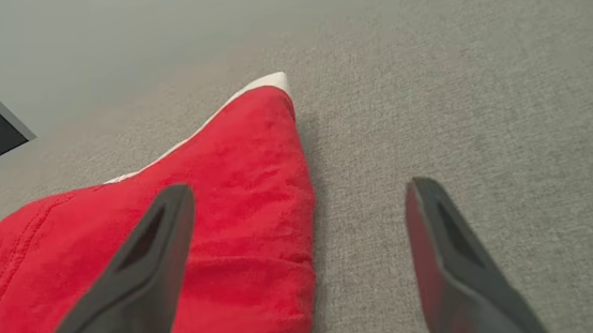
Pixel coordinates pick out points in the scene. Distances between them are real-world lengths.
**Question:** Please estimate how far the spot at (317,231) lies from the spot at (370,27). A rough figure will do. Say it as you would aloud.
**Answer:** Seventeen centimetres

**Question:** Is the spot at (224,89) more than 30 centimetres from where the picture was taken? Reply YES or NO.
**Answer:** YES

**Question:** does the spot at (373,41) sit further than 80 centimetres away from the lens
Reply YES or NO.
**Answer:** NO

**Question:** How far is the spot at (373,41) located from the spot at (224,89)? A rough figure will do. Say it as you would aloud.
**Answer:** Twelve centimetres

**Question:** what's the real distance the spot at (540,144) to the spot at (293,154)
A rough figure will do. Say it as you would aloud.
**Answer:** Ten centimetres

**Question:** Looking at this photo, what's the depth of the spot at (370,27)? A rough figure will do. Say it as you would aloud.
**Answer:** Thirty-five centimetres

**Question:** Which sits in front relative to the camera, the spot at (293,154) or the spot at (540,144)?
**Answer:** The spot at (540,144)

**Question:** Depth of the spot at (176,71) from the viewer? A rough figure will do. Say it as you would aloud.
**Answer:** Forty-nine centimetres

